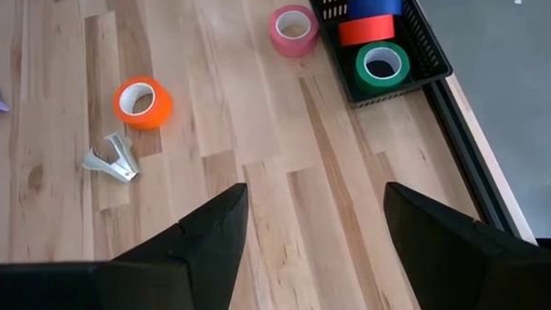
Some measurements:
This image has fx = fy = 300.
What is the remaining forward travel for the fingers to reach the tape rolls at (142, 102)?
I'd say 27.4 cm.
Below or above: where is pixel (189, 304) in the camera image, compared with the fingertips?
Pixel (189, 304) appears below the fingertips in the camera image.
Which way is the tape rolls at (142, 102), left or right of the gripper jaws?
It's left for the tape rolls at (142, 102).
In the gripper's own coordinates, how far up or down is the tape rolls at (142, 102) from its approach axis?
You'd move 3.0 cm down.
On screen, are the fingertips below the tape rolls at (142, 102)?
Yes.
